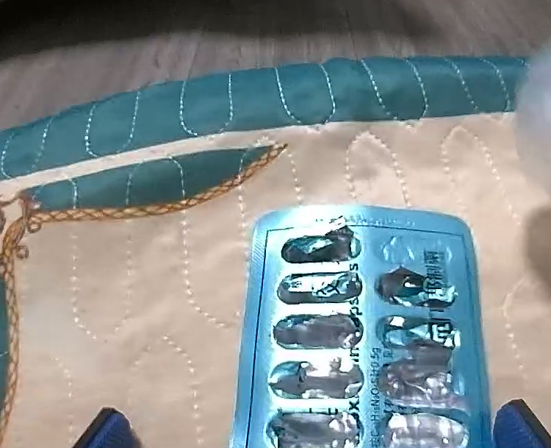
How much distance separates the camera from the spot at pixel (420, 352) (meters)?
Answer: The spot at pixel (420, 352) sits about 0.11 meters away.
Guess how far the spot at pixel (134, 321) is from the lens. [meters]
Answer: Somewhere near 0.13 meters.
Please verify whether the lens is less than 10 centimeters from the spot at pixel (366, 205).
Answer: No.
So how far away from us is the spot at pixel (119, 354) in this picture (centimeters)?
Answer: It's roughly 12 centimeters from the lens.
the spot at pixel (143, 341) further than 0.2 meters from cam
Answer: No.
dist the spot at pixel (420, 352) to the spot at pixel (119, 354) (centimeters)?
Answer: I'd say 9 centimeters.
